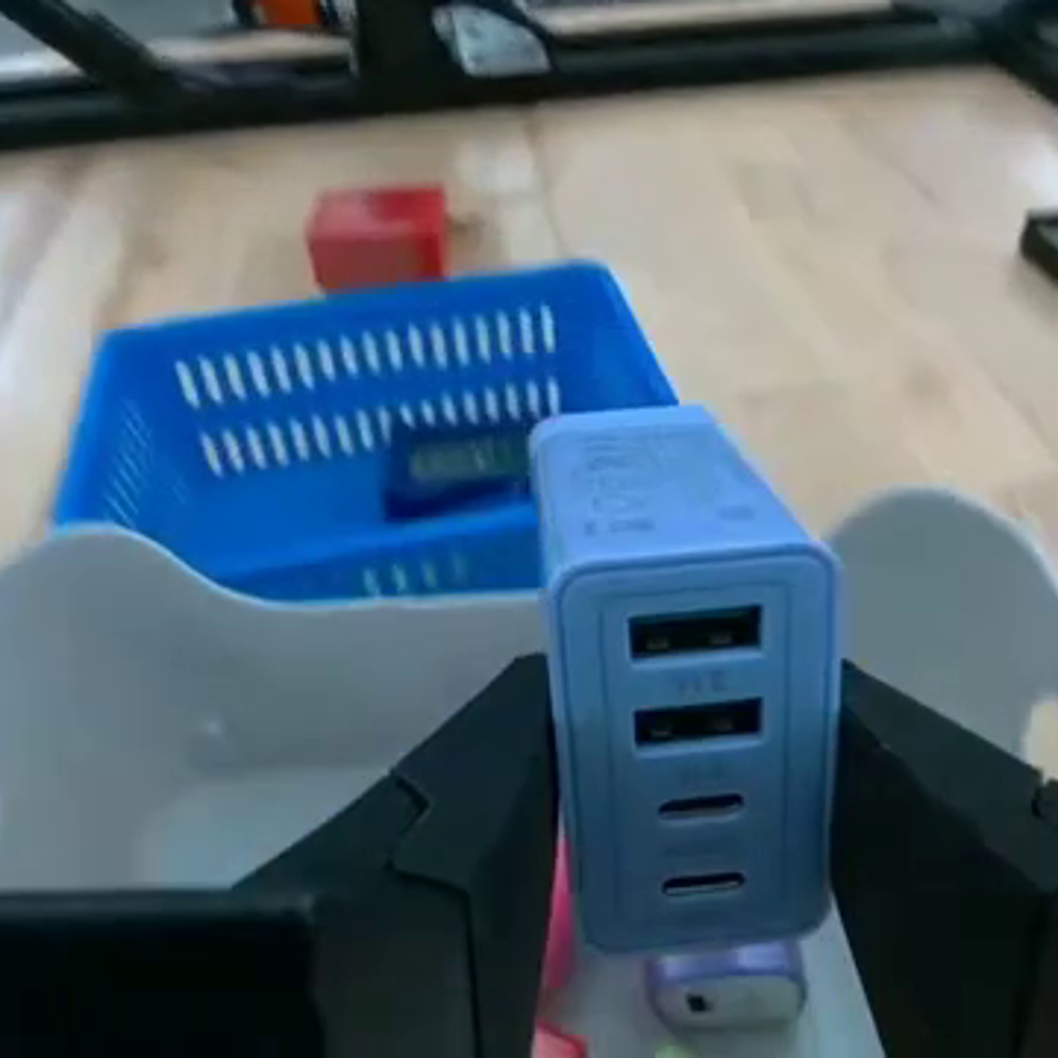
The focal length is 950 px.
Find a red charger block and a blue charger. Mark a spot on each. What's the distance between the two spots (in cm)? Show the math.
Red charger block: pixel (380, 224), depth ≈ 38.3 cm
Blue charger: pixel (692, 583), depth ≈ 8.2 cm
Gap in the image plane ≈ 16.0 cm
Depth gap = 38.3 − 8.2 = 30.1 cm
Distance = √(gap in the image plane² + depth gap²) = √(16.0² + 30.1²) = 34.1 cm
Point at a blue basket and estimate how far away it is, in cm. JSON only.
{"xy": [248, 407], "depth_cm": 28.9}
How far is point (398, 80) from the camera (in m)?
0.53
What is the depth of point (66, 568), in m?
0.17
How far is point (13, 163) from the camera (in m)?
0.50
